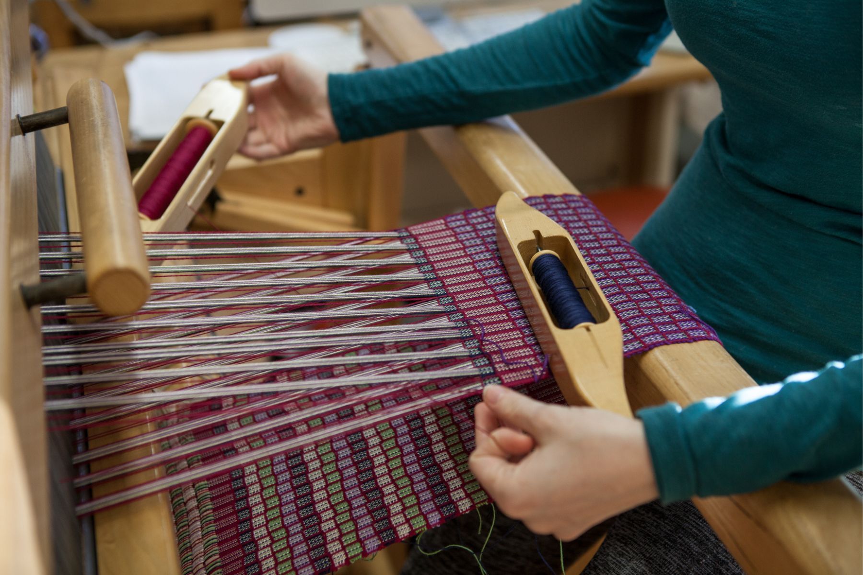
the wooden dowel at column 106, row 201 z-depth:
63.8 cm
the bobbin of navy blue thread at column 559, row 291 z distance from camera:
73.5 cm
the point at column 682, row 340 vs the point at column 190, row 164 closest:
the point at column 682, row 340
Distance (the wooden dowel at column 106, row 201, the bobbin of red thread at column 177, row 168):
25.2 cm
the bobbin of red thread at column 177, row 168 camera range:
88.6 cm
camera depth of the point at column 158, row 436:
70.2 cm
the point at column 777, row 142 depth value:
82.2 cm
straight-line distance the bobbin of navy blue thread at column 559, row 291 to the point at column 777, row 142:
21.7 cm
